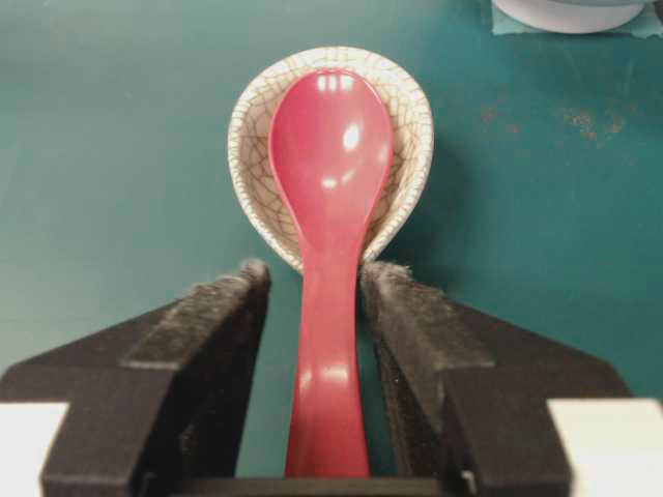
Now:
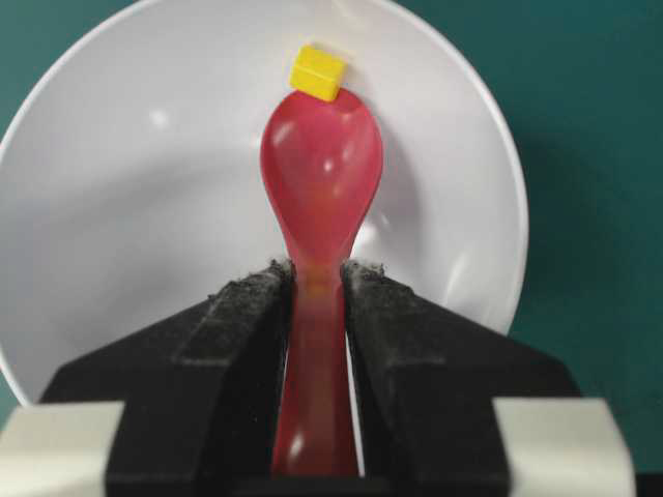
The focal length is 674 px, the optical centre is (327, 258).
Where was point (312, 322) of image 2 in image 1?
moved
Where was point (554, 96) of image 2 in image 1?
out of view
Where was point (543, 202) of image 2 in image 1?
out of view
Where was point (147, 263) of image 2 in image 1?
out of view
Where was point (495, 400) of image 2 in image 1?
on the gripper
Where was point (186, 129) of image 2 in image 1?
out of view
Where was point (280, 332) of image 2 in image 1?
on the gripper
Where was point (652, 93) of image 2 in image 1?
out of view
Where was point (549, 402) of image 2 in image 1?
on the gripper
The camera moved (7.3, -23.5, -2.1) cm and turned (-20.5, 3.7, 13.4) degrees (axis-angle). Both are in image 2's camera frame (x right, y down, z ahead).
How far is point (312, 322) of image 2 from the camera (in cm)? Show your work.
Same point in image 1: it moved, so can't triangulate
Depth by eye ≈ 14.0 cm
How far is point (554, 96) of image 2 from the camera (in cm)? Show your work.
Same point in image 1: out of view, so can't triangulate
Depth by eye ≈ 25.0 cm
